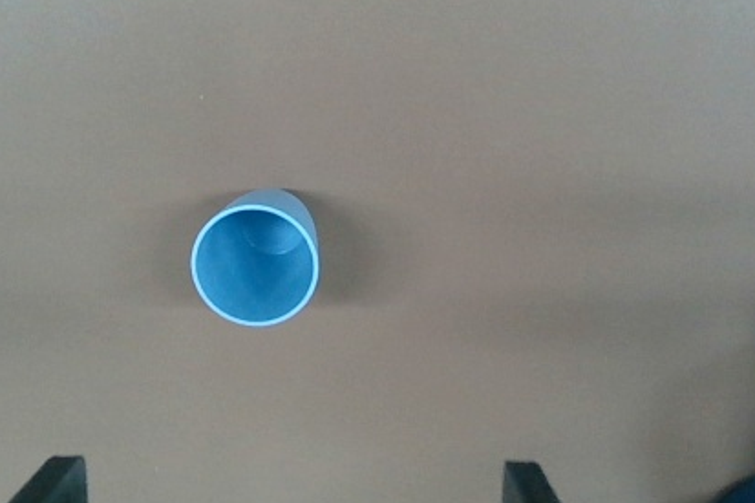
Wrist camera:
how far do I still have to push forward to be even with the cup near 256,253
It's 15 in.
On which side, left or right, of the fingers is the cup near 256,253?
Left, as far as I can tell.
